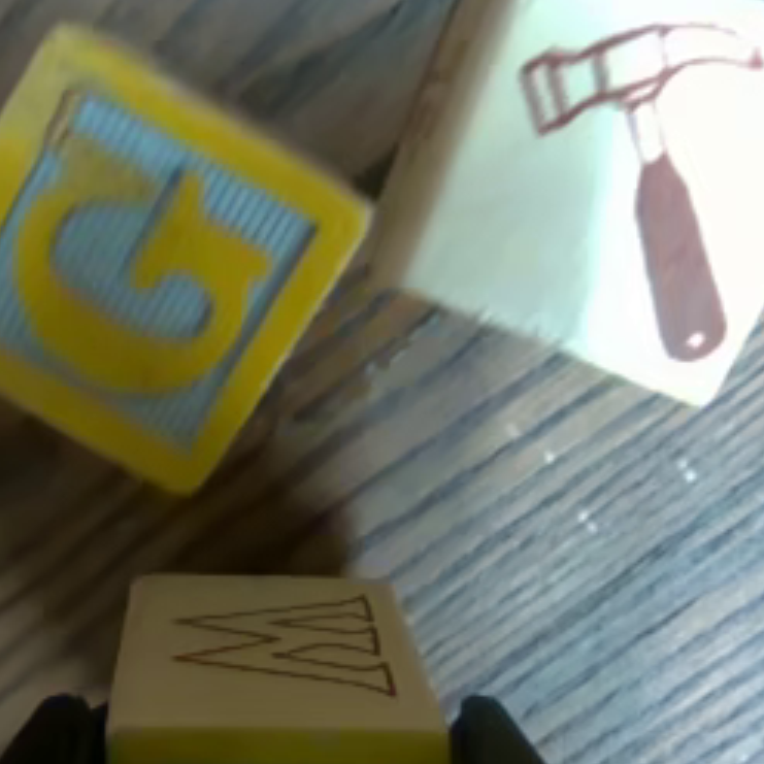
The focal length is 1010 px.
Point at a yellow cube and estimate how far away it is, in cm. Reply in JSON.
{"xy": [150, 239], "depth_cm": 8.1}
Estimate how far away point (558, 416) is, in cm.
11.7
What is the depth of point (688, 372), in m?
0.083
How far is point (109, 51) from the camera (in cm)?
7.7
